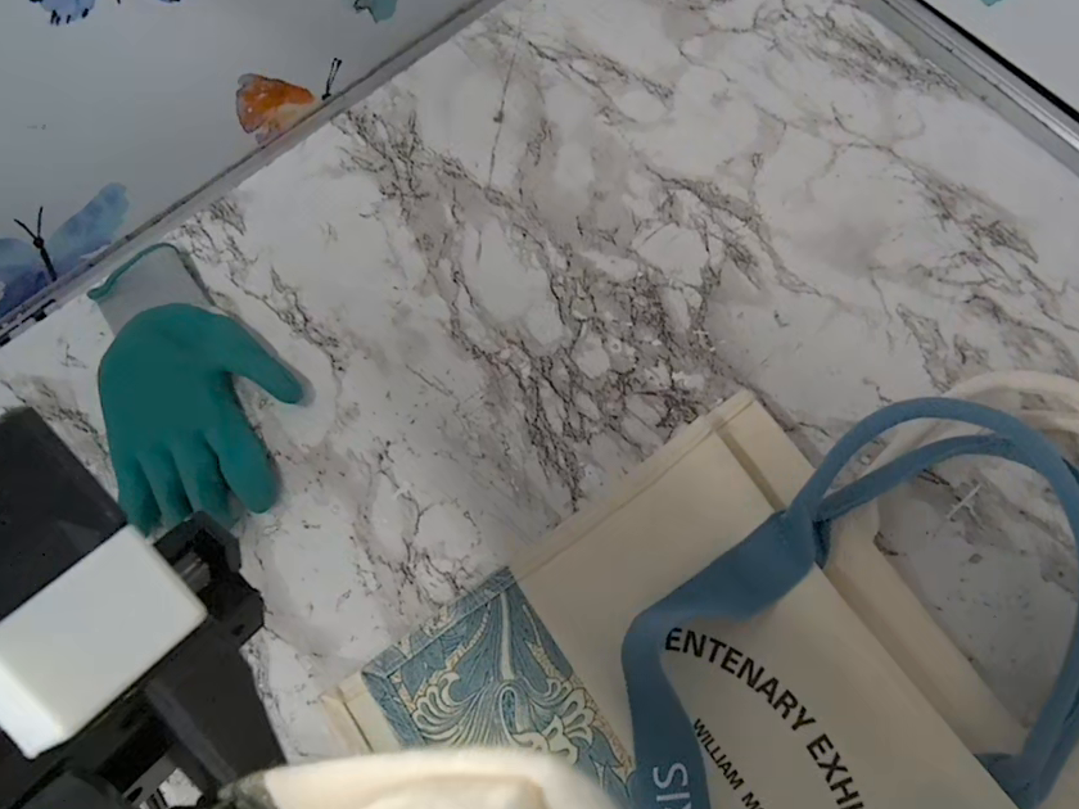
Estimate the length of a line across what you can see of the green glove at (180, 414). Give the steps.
Physical size ≈ 12.8 cm
Opposite edges: (106, 429), (303, 391)
Size in the image = √((303 - 106)² + (429 - 391)²) = 201 px
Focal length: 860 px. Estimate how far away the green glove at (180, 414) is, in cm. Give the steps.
Depth = focal length · physical size / size in the image = 860 · 12.8 / 201 = 54.8 cm
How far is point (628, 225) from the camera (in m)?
0.61
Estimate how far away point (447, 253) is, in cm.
61.7
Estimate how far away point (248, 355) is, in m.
0.58
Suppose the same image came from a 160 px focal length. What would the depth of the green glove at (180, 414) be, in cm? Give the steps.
Depth = focal length · physical size / size in the image = 160 · 12.8 / 201 = 10.2 cm
